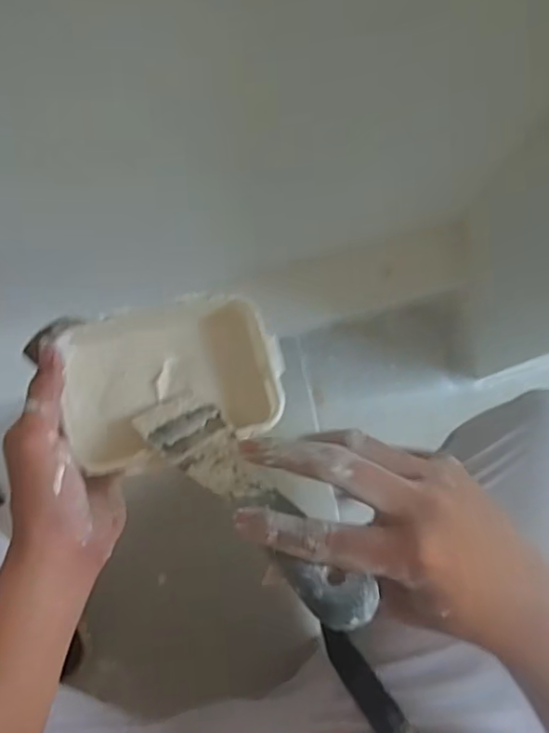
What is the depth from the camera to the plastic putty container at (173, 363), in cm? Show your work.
Opposite edges: (62, 408), (281, 360)
Physical size parallel to the image plane ~ 14.9 cm
Size in the image = sqrt((281 - 62)**2 + (408 - 360)**2) = 224 px
Focal length ~ 620 px
Depth = focal length * physical size / size in the image = 620 * 14.9 / 224 = 41.2 cm
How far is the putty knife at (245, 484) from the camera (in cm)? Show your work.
Opposite edges: (159, 403), (371, 620)
Physical size parallel to the image plane ~ 17.1 cm
Size in the image = sqrt((371 - 159)**2 + (620 - 403)**2) = 303 px
Depth = focal length * physical size / size in the image = 620 * 17.1 / 303 = 35.0 cm
